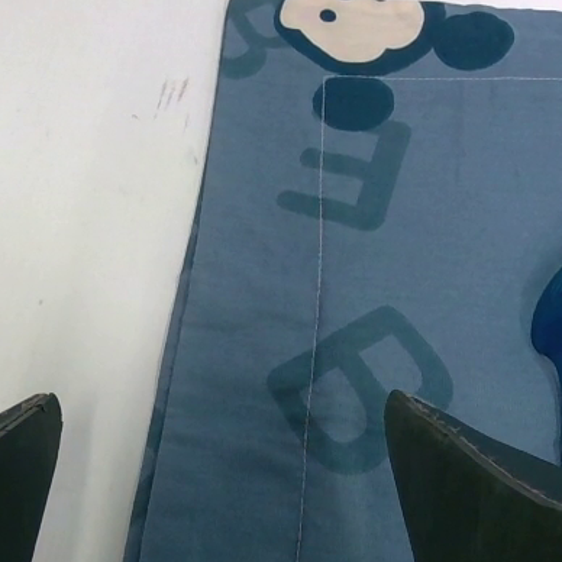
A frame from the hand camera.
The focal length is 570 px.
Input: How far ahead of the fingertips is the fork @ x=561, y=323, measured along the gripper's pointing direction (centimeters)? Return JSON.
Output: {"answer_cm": 4.4}
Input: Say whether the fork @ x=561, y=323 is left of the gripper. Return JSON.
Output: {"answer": false}
